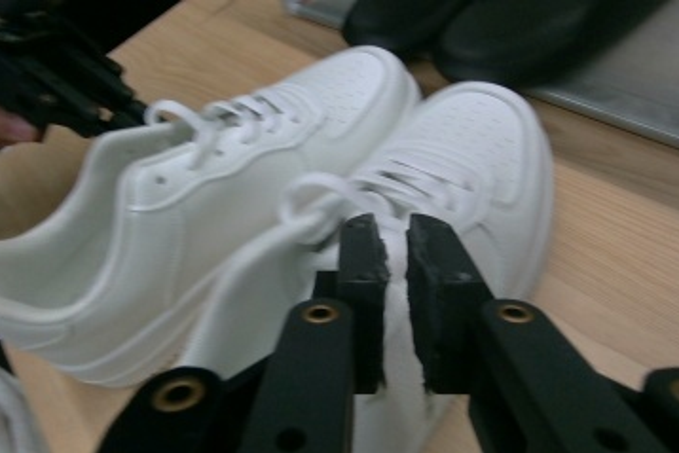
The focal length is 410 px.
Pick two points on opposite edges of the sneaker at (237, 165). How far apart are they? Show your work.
Real span ~ 25.1 cm
Edges: (18, 346), (380, 49)
Span in pixels = sqrt((380 - 18)**2 + (346 - 49)**2) = 468 px
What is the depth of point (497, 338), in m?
0.065
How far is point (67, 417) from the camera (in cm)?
24.3
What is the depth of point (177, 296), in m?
0.215
